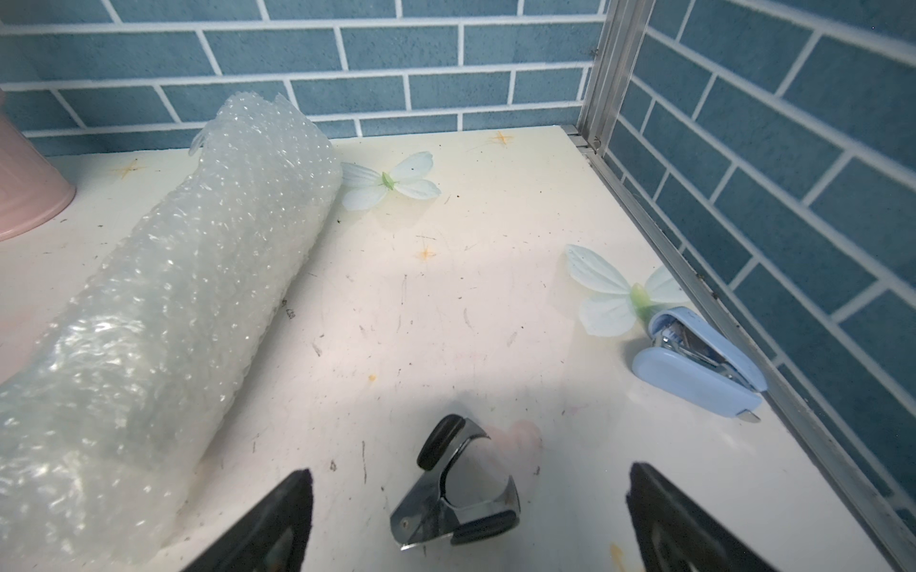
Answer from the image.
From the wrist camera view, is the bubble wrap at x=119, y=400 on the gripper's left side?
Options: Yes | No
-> Yes
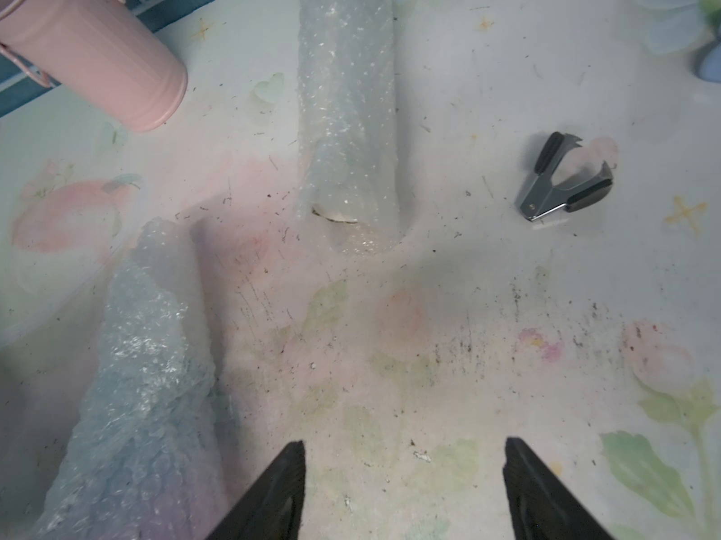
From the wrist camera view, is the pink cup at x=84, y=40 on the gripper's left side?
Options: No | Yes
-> Yes
